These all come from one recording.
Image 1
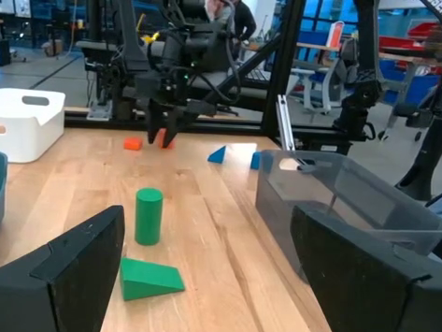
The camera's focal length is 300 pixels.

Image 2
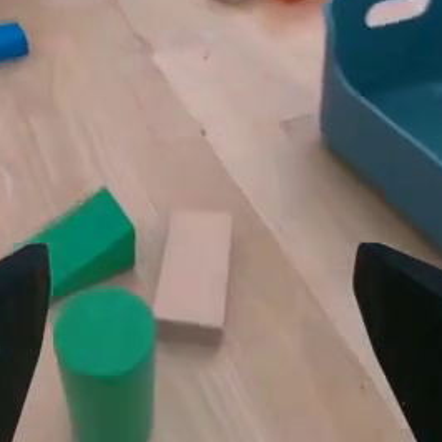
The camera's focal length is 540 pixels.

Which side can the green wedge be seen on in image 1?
left

